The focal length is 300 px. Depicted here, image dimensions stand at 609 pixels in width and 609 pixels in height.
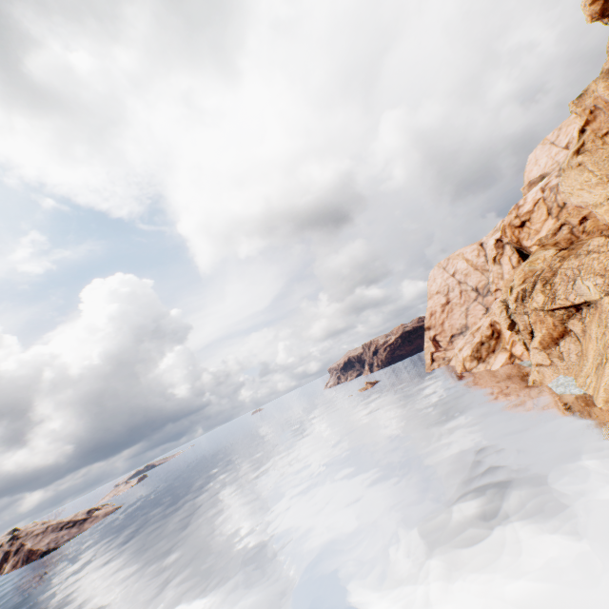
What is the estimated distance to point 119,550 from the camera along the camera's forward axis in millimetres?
57750

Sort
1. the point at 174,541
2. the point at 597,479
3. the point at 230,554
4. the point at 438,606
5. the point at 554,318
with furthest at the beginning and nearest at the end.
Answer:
the point at 174,541 → the point at 554,318 → the point at 230,554 → the point at 597,479 → the point at 438,606

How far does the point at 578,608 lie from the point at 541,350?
33483mm

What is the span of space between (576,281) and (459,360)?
33352 millimetres

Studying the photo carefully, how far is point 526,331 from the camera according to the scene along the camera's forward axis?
141 ft

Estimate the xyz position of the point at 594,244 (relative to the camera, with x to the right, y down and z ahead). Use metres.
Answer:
(35.36, -7.37, 37.16)

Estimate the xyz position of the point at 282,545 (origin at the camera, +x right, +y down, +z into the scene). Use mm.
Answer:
(-2260, 24385, 30781)

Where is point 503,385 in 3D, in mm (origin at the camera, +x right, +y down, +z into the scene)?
(29747, 12140, 45438)

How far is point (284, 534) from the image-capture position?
3278cm

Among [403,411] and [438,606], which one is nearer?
[438,606]

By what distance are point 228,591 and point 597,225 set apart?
61.0 metres

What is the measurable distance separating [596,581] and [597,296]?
102ft

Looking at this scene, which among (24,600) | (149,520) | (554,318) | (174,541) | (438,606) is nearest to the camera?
(438,606)

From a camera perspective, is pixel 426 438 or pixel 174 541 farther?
pixel 174 541

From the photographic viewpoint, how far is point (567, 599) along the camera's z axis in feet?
45.9

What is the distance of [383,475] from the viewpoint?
3538 cm

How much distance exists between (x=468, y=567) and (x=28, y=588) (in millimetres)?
90710

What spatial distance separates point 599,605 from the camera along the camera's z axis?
1315cm

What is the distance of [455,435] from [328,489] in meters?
17.1

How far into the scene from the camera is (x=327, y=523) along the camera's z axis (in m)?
30.7

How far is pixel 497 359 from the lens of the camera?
56.9 metres

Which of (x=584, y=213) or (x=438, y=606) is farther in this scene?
(x=584, y=213)

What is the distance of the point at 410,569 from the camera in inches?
784
